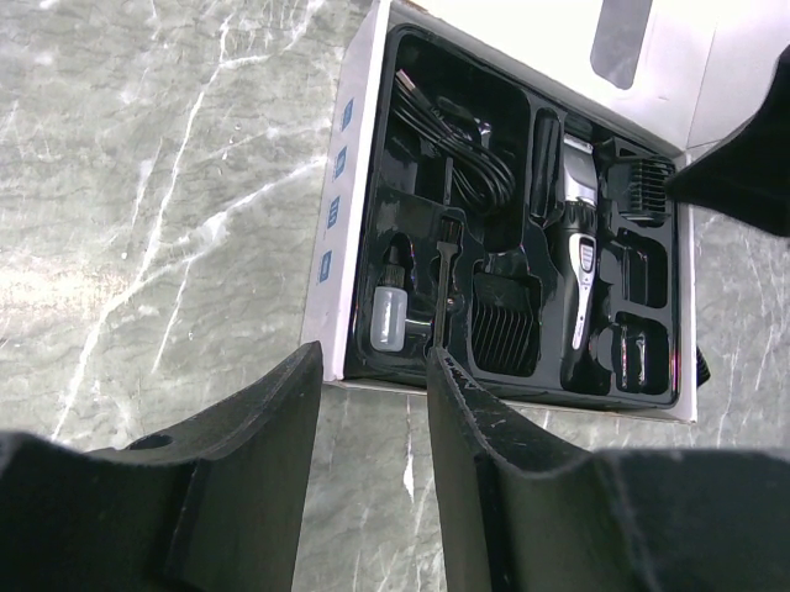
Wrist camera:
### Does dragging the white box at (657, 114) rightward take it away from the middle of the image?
yes

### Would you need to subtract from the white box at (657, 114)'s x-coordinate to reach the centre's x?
yes

